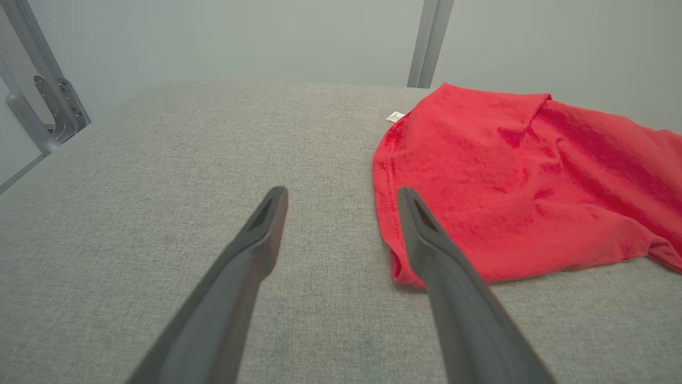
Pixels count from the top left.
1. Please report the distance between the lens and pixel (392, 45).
0.681m.
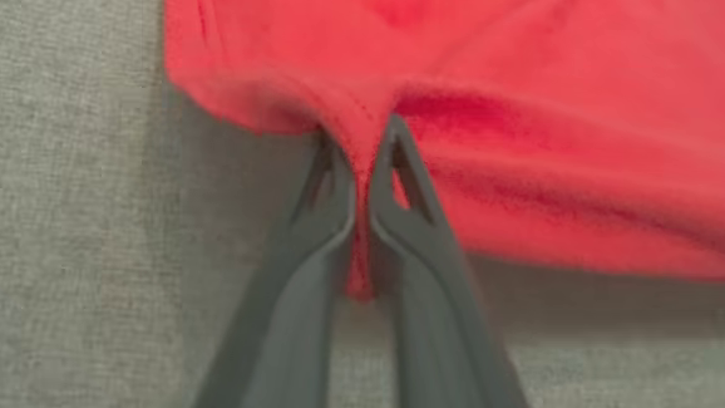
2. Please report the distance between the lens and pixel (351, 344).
0.176m.
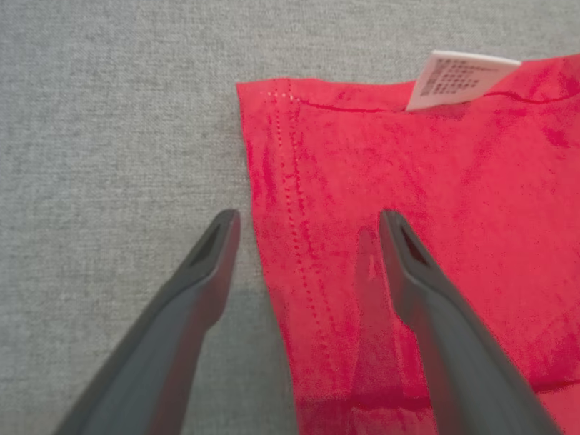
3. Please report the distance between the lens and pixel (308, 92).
0.127m.
